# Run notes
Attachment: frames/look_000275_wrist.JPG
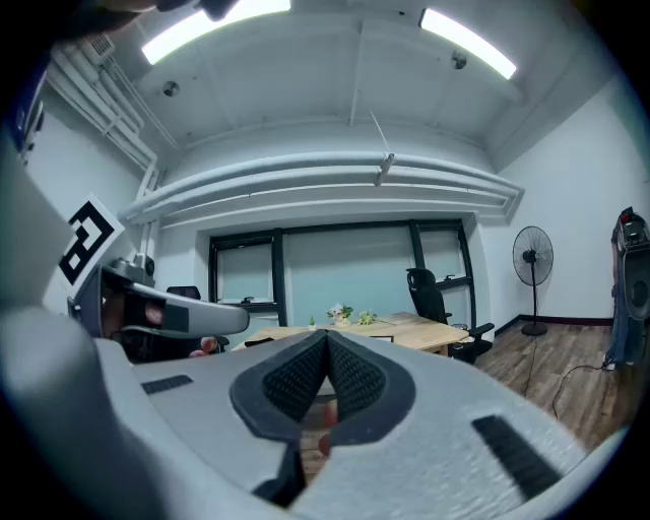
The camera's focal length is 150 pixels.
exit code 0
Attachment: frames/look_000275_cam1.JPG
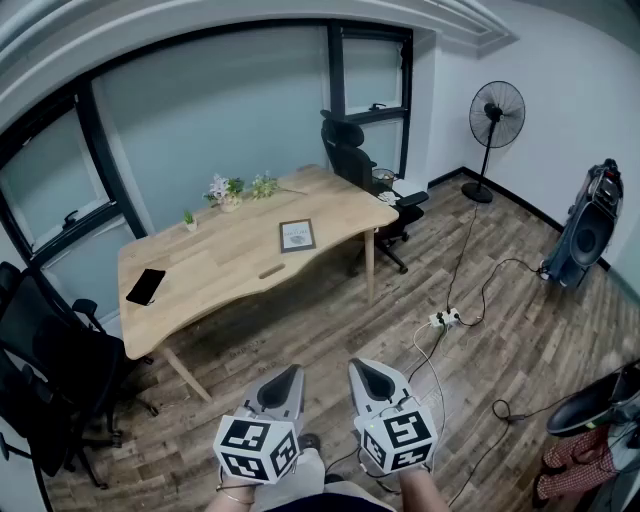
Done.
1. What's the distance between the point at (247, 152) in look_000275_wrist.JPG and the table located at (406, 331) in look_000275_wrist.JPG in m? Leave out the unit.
2.43
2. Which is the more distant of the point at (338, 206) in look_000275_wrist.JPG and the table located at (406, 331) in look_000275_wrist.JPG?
point at (338, 206) in look_000275_wrist.JPG
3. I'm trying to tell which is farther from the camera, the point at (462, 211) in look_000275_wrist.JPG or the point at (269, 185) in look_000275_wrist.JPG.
point at (462, 211) in look_000275_wrist.JPG
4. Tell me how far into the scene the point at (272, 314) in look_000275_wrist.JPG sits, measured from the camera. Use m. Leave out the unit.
1.62
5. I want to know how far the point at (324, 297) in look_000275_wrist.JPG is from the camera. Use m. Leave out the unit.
1.71
